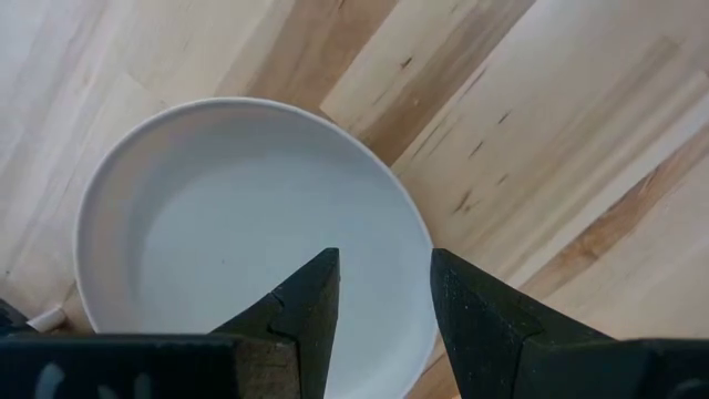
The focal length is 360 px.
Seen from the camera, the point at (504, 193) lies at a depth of 17 cm.
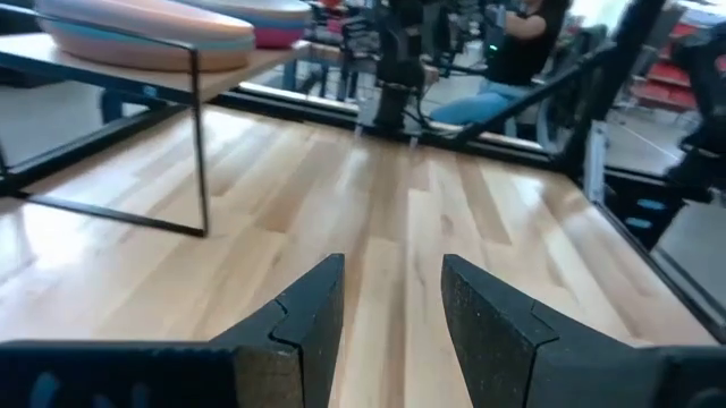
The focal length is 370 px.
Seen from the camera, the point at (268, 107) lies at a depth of 72 cm.
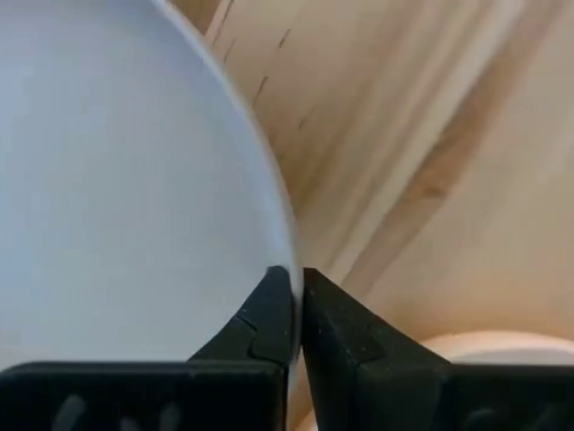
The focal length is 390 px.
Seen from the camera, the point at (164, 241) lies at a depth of 14 cm.
